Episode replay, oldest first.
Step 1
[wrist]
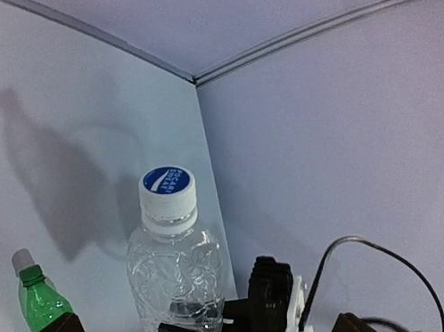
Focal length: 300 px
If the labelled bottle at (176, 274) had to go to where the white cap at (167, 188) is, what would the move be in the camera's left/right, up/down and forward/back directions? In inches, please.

left by 0, then up by 2, then back by 1

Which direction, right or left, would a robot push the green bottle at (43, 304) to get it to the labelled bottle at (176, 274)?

right

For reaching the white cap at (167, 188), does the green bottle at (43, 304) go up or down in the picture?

up

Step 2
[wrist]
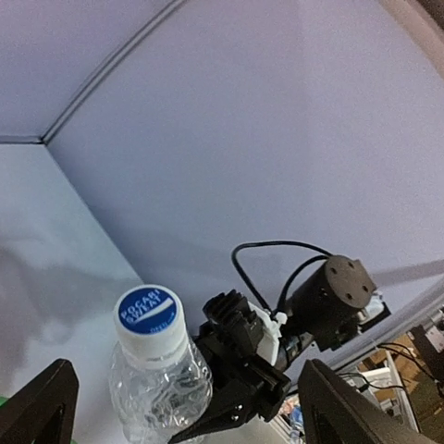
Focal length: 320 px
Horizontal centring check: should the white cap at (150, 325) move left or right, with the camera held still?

right

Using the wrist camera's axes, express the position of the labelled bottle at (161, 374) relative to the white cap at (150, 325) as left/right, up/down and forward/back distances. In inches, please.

right by 0, then down by 1, then forward by 0

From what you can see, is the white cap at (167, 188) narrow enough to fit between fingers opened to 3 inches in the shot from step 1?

yes

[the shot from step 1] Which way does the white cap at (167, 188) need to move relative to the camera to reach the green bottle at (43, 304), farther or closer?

farther

